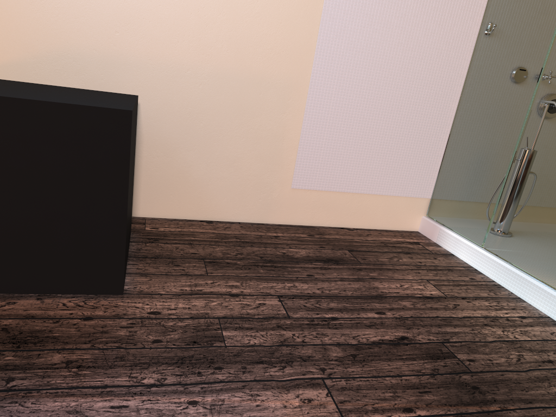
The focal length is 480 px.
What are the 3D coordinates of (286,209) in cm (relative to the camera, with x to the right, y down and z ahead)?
(6, -13, 327)

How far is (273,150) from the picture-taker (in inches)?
122

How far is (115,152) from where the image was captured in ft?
5.92

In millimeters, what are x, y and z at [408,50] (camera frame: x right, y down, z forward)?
(832, -1135, 3076)

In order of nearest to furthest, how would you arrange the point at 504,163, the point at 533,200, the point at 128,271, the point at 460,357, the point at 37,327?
the point at 37,327
the point at 460,357
the point at 128,271
the point at 533,200
the point at 504,163

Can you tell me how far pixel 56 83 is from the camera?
2670mm

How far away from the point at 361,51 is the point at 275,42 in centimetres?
55

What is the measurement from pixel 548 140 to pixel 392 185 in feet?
3.54

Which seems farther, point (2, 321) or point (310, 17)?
point (310, 17)

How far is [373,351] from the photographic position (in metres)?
1.88

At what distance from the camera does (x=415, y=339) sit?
2.01 m

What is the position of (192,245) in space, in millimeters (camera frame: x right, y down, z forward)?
(-479, 100, 2694)

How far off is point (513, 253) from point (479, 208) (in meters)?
0.40

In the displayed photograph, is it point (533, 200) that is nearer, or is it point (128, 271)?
point (128, 271)

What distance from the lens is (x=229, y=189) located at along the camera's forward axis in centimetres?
312

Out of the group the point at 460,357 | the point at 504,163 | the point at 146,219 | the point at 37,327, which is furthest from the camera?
the point at 146,219

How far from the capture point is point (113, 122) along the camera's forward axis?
5.79 feet

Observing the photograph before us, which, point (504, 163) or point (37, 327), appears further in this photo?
point (504, 163)

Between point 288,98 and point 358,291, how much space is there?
52.2 inches

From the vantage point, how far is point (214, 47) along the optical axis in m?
2.81

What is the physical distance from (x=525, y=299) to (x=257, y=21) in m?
2.16

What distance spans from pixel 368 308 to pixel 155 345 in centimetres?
100

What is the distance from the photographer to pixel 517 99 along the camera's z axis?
275 centimetres
